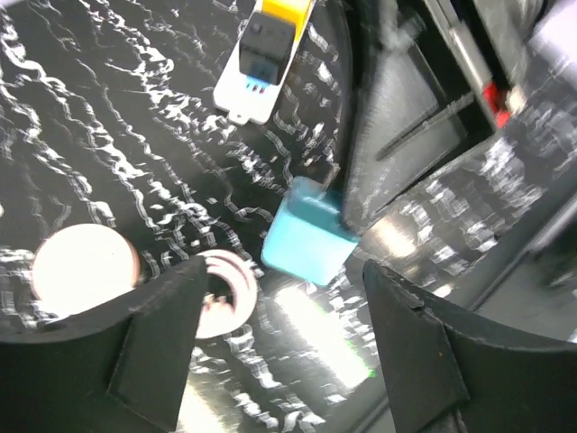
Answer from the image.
the black cube located at (267, 38) is the destination; in depth from the camera, the teal plug located at (307, 245) goes farther
The vertical direction in the picture that takes the teal plug located at (307, 245) to the black cube located at (267, 38) is up.
To line up with the teal plug located at (307, 245), the gripper should sidestep right.
As seen in the photo, from the black cube located at (267, 38) the gripper is off to the right.
